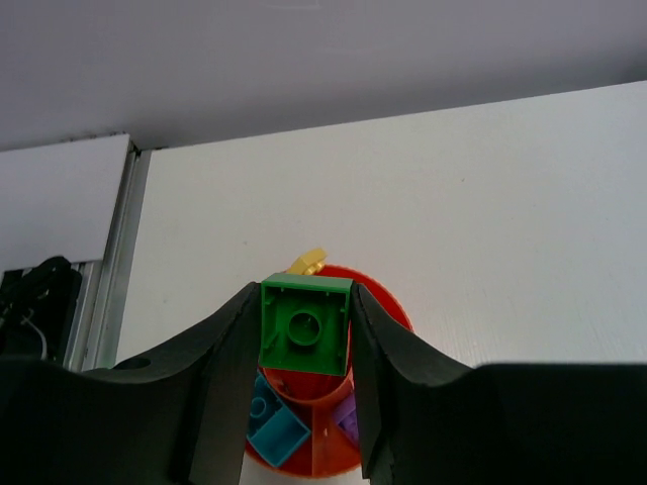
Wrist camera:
Input: Is the green brick at (305, 328) nearer the camera than the yellow brick at (308, 263) is? Yes or no?
Output: yes
Input: Is the camera closer to the spot at (410, 196) than to the purple brick at (346, 414)? Yes or no?
Output: no
Input: What depth does the camera see the teal brick at (275, 426) at?
Output: The teal brick at (275, 426) has a depth from the camera of 257mm.
Input: How much distance separates the camera from the spot at (607, 313)?
Output: From where the picture was taken, the spot at (607, 313) is about 357mm away.
